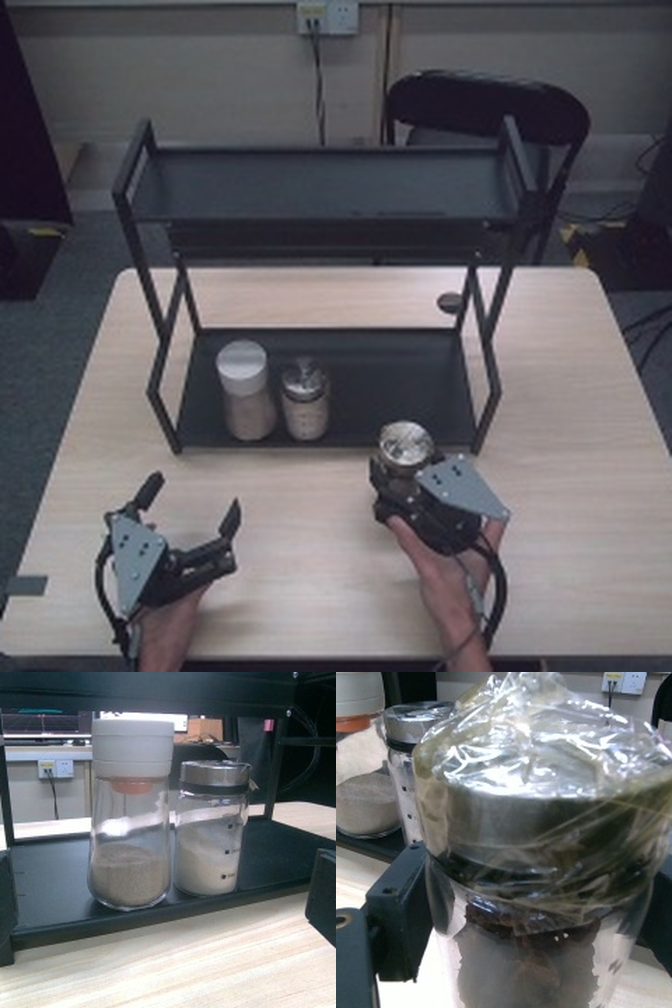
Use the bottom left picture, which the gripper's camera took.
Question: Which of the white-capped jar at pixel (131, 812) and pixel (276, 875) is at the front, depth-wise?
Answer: the white-capped jar at pixel (131, 812)

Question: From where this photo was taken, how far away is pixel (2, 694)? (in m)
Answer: ~0.318 meters

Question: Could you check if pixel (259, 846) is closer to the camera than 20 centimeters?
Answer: no

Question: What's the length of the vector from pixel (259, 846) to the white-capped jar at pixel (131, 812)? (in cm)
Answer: ~27.4 centimeters

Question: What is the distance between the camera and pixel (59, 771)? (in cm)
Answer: ~160.8 centimeters

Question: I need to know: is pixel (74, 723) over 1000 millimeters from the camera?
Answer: yes

